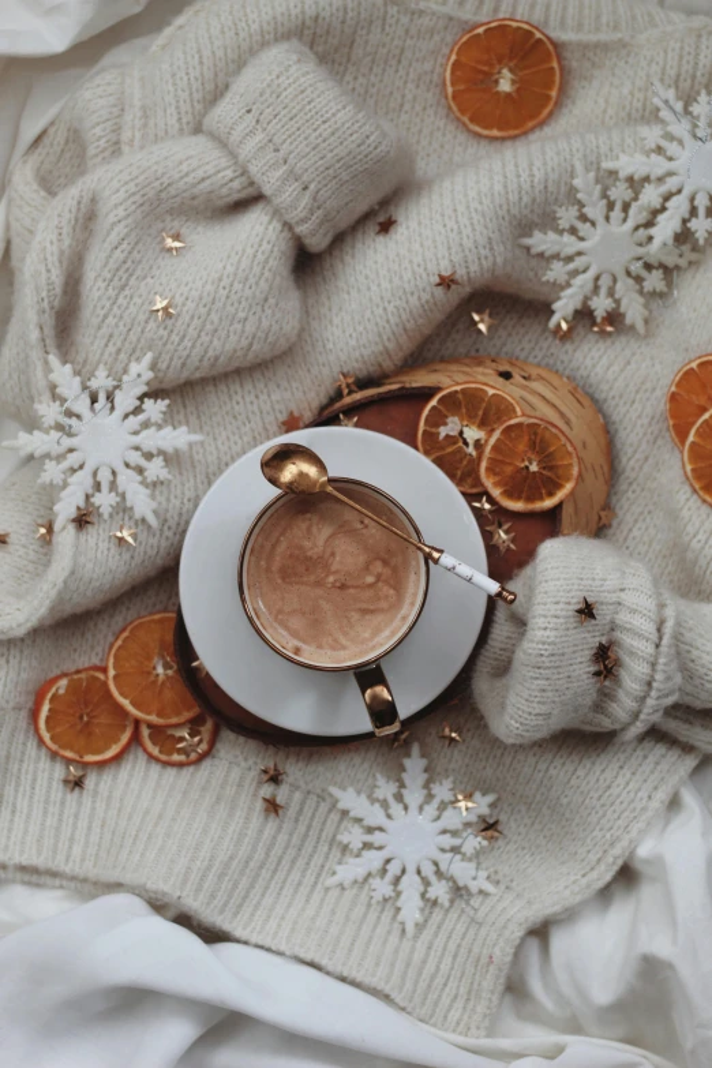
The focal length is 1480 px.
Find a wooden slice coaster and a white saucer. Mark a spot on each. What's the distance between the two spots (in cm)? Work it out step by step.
Wooden slice coaster: pixel (527, 528), depth ≈ 72.9 cm
White saucer: pixel (303, 684), depth ≈ 71.2 cm
Gap in the image plane ≈ 13.3 cm
Depth gap = 72.9 - 71.2 = 1.7 cm
Total distance = sqrt(gap in the image plane^2 + depth gap^2) = sqrt(13.3^2 + 1.7^2) = 13.4 cm
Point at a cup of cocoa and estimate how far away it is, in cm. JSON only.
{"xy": [334, 585], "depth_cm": 69.3}
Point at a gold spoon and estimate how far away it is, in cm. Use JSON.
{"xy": [315, 480], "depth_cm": 67.8}
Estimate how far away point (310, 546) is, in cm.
69.3
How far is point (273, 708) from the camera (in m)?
0.710
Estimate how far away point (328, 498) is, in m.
0.695
